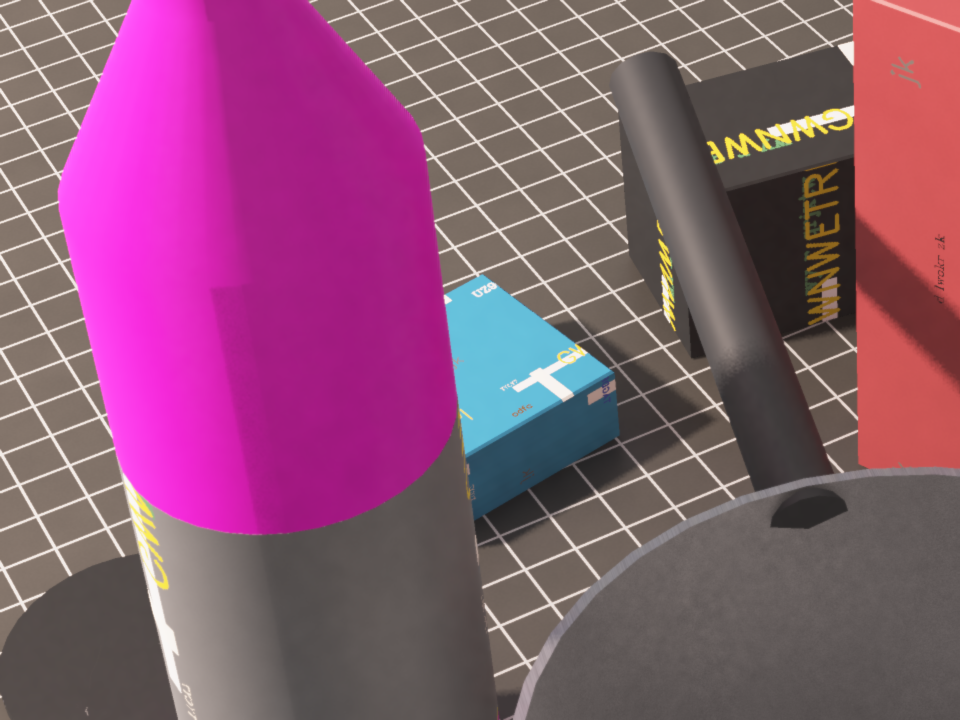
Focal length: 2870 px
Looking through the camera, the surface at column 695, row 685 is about 77.8 centimeters away.
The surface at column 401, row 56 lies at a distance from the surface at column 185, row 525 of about 45.8 centimeters.
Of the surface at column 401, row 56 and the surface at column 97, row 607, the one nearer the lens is the surface at column 97, row 607.
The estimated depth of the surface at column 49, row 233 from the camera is 106.4 centimeters.
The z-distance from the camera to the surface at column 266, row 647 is 72.4 centimeters.
